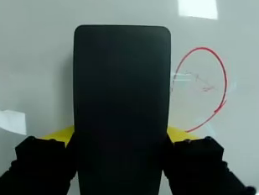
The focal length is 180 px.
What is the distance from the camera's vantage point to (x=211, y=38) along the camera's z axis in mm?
118

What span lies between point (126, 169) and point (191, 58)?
0.085 meters

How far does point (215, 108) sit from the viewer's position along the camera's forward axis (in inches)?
5.00

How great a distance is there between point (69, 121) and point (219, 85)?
115 mm

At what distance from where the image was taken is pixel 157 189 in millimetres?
97

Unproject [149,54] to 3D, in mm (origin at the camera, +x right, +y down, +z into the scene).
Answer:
(10, -20, 81)

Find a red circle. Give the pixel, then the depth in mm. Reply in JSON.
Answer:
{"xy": [202, 80], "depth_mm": 122}

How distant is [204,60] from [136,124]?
0.072 meters

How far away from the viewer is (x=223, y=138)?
132mm

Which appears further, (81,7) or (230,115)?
(230,115)

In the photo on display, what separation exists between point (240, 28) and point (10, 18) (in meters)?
0.188

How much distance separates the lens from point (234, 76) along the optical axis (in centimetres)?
12.4

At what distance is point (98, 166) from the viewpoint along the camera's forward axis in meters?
0.092

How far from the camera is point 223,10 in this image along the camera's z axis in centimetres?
11.5

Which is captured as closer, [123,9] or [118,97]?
[118,97]

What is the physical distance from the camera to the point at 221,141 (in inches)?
5.22

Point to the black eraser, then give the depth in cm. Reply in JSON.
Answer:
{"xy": [122, 112], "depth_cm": 8.6}

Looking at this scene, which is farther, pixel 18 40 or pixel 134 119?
pixel 18 40

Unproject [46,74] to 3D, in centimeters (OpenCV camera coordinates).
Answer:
(-5.9, -1.5, 11.5)
